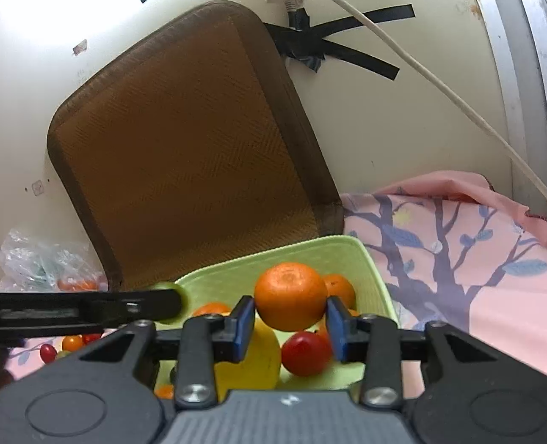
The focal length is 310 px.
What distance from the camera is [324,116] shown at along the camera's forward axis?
37.4 cm

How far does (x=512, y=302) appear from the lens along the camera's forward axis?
0.175 meters

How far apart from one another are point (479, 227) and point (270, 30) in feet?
1.106

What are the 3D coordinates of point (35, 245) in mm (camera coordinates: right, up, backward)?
(-468, -43, -489)

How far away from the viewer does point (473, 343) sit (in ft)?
0.224

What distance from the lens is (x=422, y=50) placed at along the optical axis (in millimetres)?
327

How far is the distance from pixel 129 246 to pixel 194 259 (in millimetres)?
120

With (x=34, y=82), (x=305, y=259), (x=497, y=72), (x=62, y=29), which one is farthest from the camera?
(x=34, y=82)

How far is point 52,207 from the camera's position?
47.4 cm

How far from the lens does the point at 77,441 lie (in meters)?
0.037

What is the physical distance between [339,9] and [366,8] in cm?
3.5

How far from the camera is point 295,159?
37.7 centimetres

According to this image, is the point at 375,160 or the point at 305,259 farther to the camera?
the point at 375,160

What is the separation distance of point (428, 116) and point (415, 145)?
0.042 metres

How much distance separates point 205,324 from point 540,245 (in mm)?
304

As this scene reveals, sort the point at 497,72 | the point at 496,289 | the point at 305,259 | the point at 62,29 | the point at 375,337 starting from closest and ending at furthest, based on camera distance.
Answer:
the point at 375,337 → the point at 496,289 → the point at 305,259 → the point at 497,72 → the point at 62,29

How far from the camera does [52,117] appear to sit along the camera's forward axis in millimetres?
415

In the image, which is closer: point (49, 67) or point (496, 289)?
point (496, 289)

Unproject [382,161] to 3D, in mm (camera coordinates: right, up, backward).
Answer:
(140, 79, -384)

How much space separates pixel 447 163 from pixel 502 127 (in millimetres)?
107

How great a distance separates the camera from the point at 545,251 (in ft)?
0.678

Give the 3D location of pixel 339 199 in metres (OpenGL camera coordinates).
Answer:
(0.083, 0.029, -0.390)

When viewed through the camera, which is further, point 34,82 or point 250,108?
point 34,82
